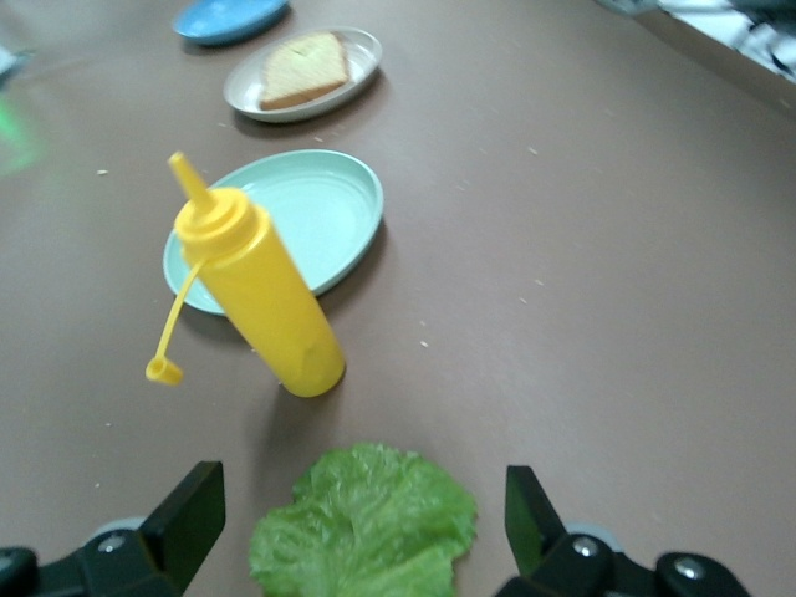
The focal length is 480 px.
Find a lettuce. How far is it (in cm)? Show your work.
Position in the image: (377, 522)
Opposite edges: (260, 520), (474, 520)
Apparent size = 474 − 260 = 214 px
Physical size ≈ 11.5 cm
Distance = focal length × physical size / apparent size = 480 × 11.5 / 214 = 25.8 cm
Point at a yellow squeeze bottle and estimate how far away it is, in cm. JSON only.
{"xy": [233, 248], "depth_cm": 22.5}
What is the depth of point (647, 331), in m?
0.307
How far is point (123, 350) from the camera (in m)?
0.396
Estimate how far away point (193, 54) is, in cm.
77.3
